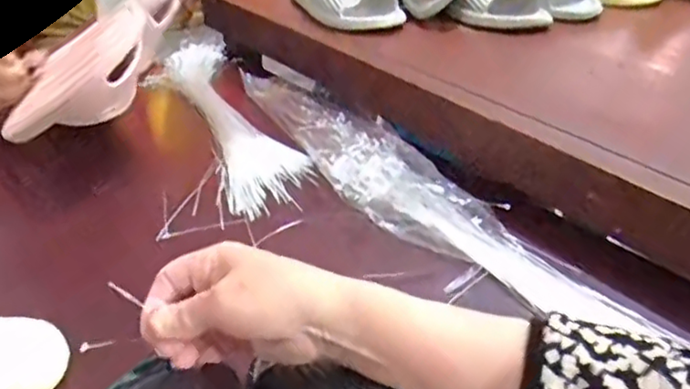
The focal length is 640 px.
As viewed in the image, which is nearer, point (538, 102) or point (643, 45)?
point (538, 102)

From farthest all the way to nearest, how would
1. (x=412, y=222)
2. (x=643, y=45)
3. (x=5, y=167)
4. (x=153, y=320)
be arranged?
(x=643, y=45) → (x=5, y=167) → (x=412, y=222) → (x=153, y=320)

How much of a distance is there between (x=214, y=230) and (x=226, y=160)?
133 mm

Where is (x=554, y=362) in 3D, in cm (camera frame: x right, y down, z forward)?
(10.2, 8.2, 31.3)

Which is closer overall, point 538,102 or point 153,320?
point 153,320

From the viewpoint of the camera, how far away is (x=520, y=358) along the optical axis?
332 millimetres

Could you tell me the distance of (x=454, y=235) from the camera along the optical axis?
1.932 ft

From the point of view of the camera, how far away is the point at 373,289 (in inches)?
14.70

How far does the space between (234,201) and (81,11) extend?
1.636 ft

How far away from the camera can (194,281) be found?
388mm

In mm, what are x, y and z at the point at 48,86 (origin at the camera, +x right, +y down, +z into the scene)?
(-339, -124, 735)

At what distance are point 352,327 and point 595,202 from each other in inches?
12.40

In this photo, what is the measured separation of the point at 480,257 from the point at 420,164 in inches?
6.25

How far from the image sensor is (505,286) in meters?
0.541

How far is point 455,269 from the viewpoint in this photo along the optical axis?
55.5cm

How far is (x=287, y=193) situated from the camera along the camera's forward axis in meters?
0.679

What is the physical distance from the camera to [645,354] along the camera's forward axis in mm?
312

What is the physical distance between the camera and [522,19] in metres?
0.884

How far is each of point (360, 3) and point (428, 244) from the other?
529 mm

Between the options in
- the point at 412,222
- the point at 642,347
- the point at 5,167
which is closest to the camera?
the point at 642,347

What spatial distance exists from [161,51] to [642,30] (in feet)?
2.512

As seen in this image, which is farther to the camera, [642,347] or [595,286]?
[595,286]

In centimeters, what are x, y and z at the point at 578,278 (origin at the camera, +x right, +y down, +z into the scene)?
(20.1, 7.2, 55.4)
